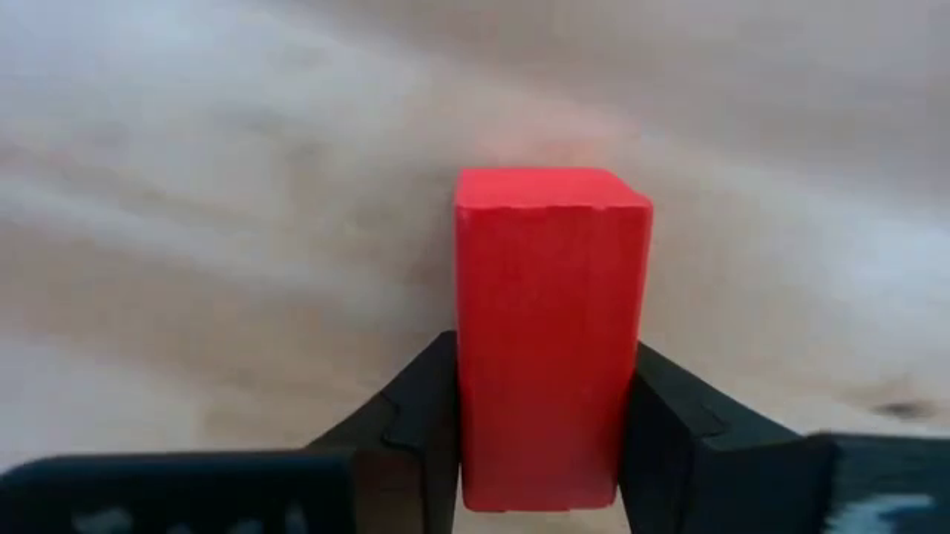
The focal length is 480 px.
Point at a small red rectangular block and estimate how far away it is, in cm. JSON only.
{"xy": [552, 223], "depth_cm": 7.2}
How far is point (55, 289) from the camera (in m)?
0.116
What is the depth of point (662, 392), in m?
0.074
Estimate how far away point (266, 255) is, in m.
0.110
